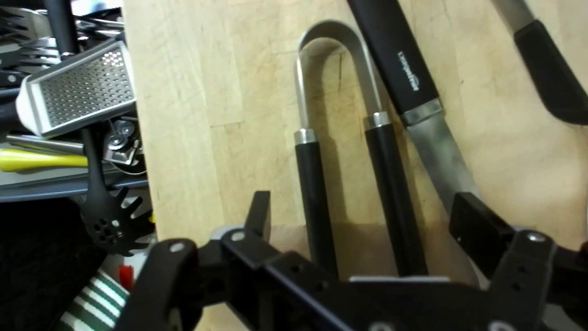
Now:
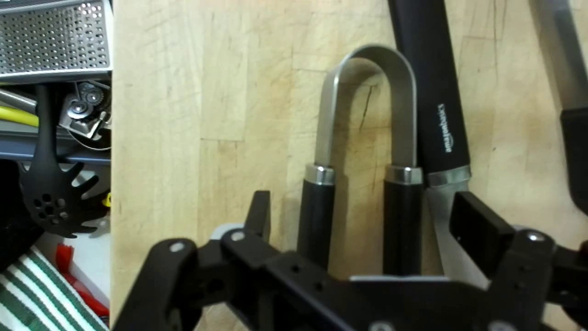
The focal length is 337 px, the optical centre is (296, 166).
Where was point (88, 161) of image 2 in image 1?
[131, 184]
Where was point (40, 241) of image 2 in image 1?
[104, 264]
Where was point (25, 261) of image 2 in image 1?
[96, 282]
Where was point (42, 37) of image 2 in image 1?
[80, 89]
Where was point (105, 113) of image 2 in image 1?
[138, 141]
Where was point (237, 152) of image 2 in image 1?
[241, 131]
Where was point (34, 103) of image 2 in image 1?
[81, 145]
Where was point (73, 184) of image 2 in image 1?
[122, 206]
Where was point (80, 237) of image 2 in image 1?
[136, 255]
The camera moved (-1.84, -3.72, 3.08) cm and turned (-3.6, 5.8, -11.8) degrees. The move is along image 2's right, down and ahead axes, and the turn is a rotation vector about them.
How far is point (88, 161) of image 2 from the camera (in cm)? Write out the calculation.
Match in image 1: (131, 184)
Lens distortion: small
Without the rotation = (131, 184) rotated by (3.6, -5.8, 11.8) degrees = (88, 124)
Shift in y = 124 − 161 = -37 px
Pixels from centre = 124 − 166 = -42 px
Depth = (focal length × move down − pixels from centre × move ahead) / shift = (337 × (-3.72) − (-42) × 3.08) / (-37) = (-1253.64 − (-129.36)) / (-37) = -1124.28 / (-37) = 30.4 cm
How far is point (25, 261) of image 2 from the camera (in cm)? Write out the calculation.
Match in image 1: (96, 282)
Lens distortion: small
Without the rotation = (96, 282) rotated by (3.6, -5.8, 11.8) degrees = (32, 217)
Shift in y = 217 − 261 = -44 px
Pixels from centre = 217 − 166 = 51 px
Depth = (focal length × move down − pixels from centre × move ahead) / shift = (337 × (-3.72) − 51 × 3.08) / (-44) = (-1253.64 − 157.08) / (-44) = -1410.72 / (-44) = 32.1 cm
